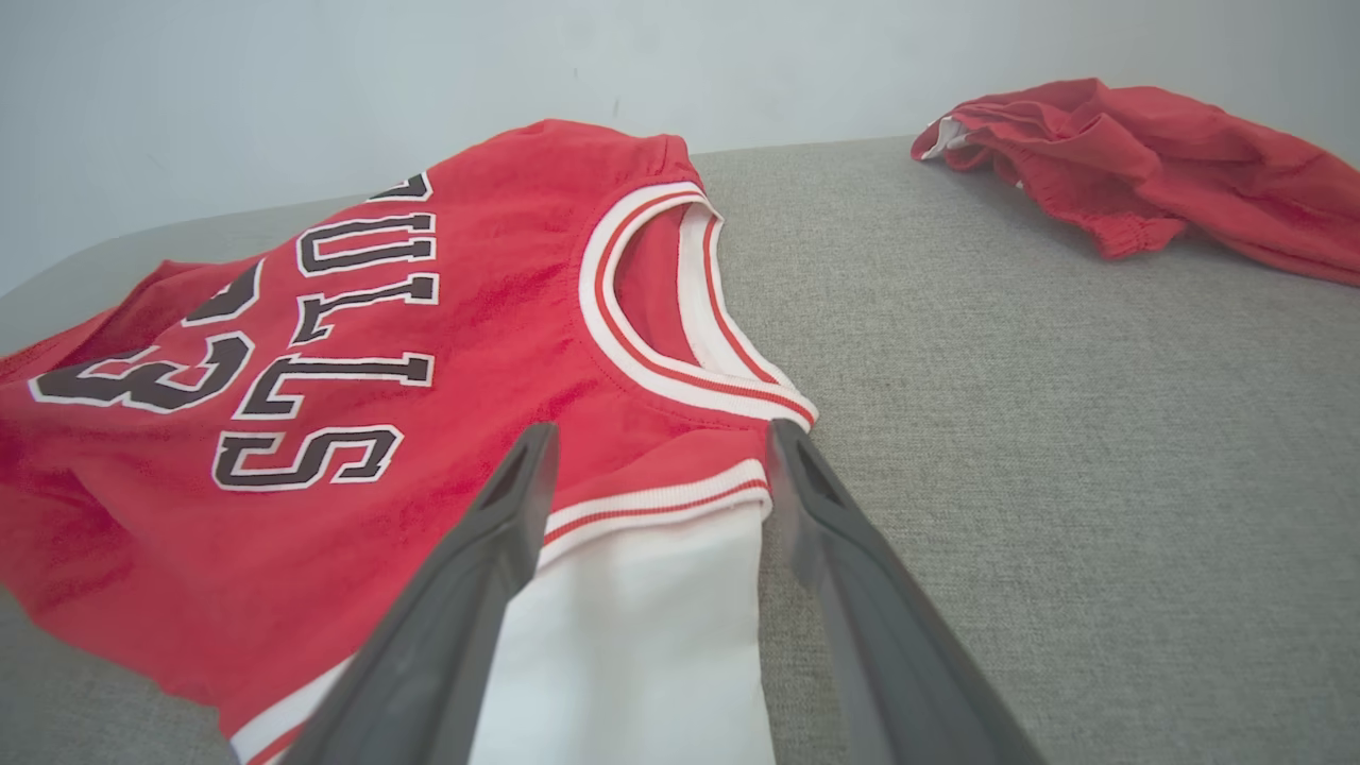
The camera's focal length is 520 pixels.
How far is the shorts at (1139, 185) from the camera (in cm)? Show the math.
Real span ≈ 7.0 cm
Endpoints: (1130, 255), (1153, 87)
Apparent span = √((1153 − 1130)² + (255 − 87)²) = 170 px
Distance from the camera = focal length × real span ÷ apparent span = 520 × 7.0 ÷ 170 = 21.4 cm
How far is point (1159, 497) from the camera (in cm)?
15.4
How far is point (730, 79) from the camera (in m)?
0.499
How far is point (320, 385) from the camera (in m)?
0.195
